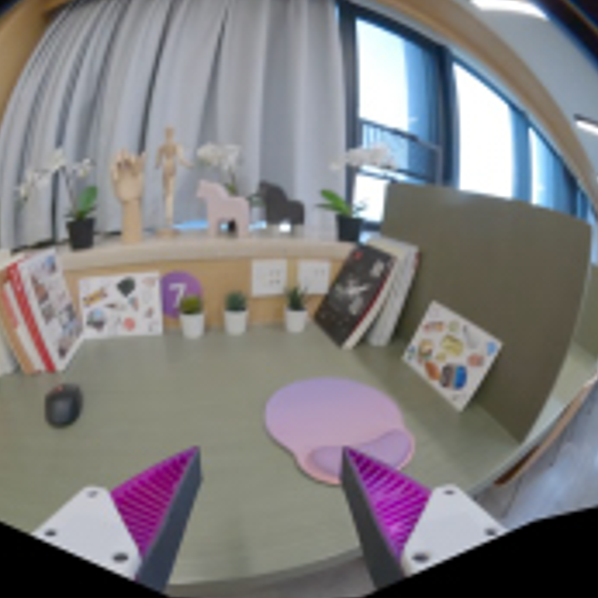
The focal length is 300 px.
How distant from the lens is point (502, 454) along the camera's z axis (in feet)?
1.210

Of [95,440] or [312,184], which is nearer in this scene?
[95,440]

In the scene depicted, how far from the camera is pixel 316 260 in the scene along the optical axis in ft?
2.585

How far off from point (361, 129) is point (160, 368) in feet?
4.269

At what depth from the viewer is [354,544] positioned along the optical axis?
0.244 m

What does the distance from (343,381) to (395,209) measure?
46.5cm

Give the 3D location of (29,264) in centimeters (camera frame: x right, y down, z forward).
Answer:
(-51.9, -9.0, 41.0)

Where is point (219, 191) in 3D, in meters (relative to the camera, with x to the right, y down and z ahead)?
(-0.199, -0.284, 0.737)

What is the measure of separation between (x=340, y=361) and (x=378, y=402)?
0.154 metres

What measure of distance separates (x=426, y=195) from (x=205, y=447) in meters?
0.672

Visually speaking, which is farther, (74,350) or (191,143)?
(191,143)

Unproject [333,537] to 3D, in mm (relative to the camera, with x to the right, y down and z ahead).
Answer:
(47, 258, 254)

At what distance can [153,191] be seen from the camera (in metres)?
0.894

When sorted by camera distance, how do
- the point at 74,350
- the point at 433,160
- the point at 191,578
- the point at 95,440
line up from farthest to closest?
the point at 433,160, the point at 74,350, the point at 95,440, the point at 191,578

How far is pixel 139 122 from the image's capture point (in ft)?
2.658

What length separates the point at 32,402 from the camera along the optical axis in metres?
0.365

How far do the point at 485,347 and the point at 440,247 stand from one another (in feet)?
0.780

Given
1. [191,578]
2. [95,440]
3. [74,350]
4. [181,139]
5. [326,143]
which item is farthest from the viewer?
[326,143]

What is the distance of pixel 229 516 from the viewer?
0.269 meters

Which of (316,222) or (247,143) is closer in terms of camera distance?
(247,143)

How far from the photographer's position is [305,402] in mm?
482

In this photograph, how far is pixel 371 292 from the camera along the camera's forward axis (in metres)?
0.678

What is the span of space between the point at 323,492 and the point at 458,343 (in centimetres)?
39.5
